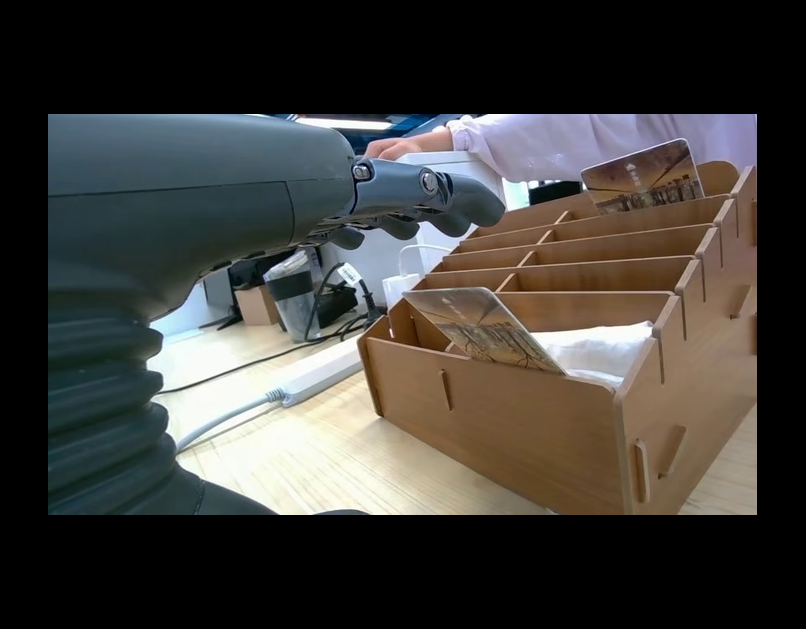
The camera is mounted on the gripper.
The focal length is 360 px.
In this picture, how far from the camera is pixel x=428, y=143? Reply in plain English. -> The camera is 536 millimeters from pixel x=428, y=143.
